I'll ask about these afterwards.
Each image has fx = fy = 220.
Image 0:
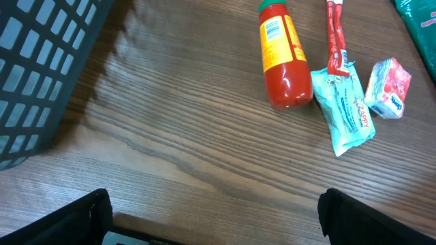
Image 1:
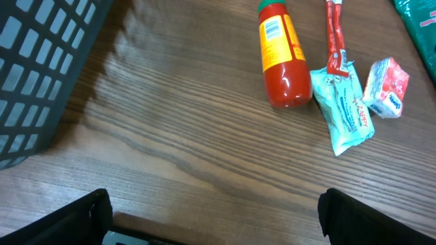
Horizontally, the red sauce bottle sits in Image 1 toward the right.
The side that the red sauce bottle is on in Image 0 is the right.
